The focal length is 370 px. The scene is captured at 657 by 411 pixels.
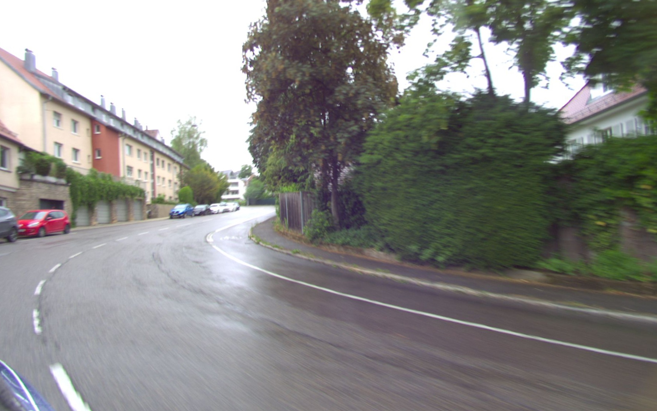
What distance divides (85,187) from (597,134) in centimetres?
3199

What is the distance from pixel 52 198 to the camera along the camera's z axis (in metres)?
25.1

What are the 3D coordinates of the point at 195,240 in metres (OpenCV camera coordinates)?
(-6.60, 1.67, 17.92)

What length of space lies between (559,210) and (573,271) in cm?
126

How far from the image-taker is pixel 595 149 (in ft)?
26.5

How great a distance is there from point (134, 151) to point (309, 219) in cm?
4251

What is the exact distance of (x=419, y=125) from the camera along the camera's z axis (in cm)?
948

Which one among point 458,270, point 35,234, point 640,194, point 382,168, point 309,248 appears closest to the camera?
point 640,194

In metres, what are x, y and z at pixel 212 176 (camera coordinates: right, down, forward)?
(-22.05, -5.36, 68.63)

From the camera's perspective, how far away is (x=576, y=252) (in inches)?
333

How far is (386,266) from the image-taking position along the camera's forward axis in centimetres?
994

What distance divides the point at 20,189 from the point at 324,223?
71.6ft

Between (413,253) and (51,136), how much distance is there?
35.9 metres

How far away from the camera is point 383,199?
33.6ft

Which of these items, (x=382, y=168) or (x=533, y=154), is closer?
(x=533, y=154)

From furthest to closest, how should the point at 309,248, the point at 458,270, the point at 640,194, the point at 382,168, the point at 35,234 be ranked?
the point at 35,234
the point at 309,248
the point at 382,168
the point at 458,270
the point at 640,194

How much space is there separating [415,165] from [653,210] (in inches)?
182

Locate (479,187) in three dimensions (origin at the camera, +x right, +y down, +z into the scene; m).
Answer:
(3.33, -0.39, 8.24)

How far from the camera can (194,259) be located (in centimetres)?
1188

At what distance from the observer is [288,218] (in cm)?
1737

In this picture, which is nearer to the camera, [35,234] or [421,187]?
[421,187]

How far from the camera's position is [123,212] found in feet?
114

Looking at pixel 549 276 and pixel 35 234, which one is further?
pixel 35 234
